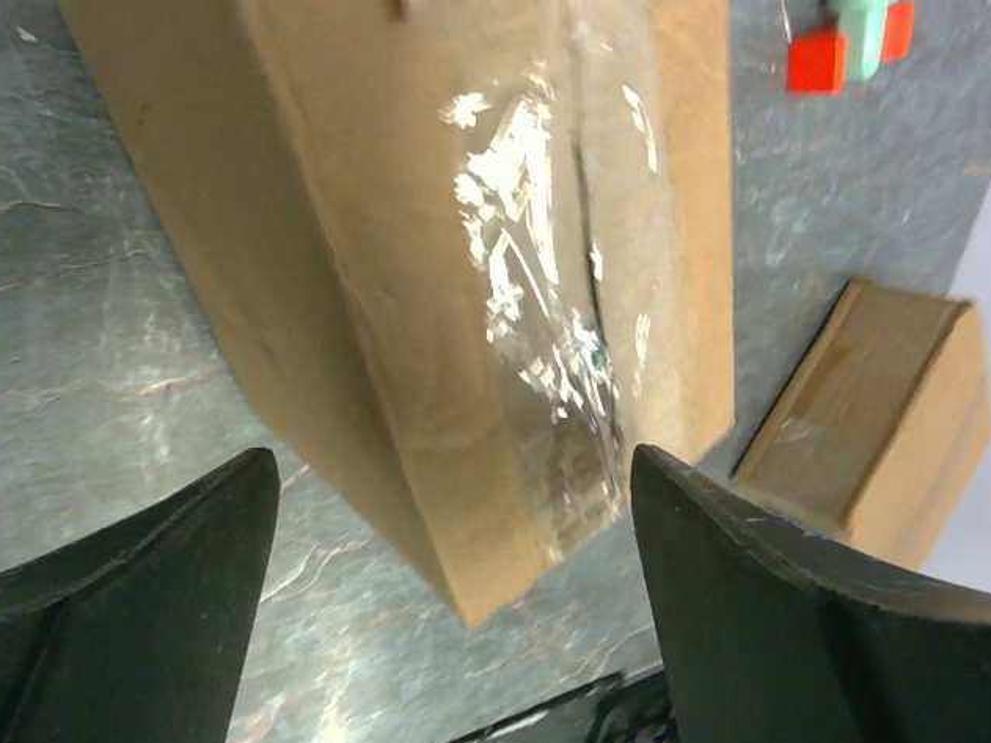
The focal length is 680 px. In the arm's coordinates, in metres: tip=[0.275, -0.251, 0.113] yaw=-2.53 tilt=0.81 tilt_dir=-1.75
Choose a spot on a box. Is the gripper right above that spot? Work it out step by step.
Box: at (294, 109)
Going straight down, the gripper lands at: (451, 464)
Error right in the image ≈ -0.039 m
Error up in the image ≈ 0.071 m
Image right, in the arm's axes = (cos(yaw), sin(yaw)) = (cos(-2.53), sin(-2.53)) = (-0.819, -0.574)
Image up, in the arm's axes = (-sin(yaw), cos(yaw)) = (0.574, -0.819)
Move = error right × image right + error up × image up = -0.039 × (-0.819, -0.574) + 0.071 × (0.574, -0.819) = (0.073, -0.036) m
Goal = tip + move = (0.275, -0.251) + (0.073, -0.036) = (0.348, -0.287) m
Distance to move = √(0.073² + (-0.036)²) = 0.081 m
Lined up (within 0.02 m)? 0.081 ≥ 0.02, so no
